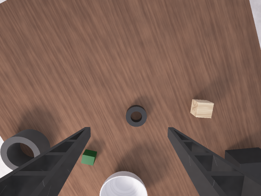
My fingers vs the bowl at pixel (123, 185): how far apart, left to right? Roughly 1.9 cm left for the bowl at pixel (123, 185).
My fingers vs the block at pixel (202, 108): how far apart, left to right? Roughly 18.8 cm right for the block at pixel (202, 108).
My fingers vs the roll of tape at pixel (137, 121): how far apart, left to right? Roughly 2.2 cm right for the roll of tape at pixel (137, 121).
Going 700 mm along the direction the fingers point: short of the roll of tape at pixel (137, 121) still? no
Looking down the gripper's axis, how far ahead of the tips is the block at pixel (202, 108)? About 25.1 cm along the axis.
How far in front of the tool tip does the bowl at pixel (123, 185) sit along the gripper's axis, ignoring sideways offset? The bowl at pixel (123, 185) is 29.7 cm ahead.
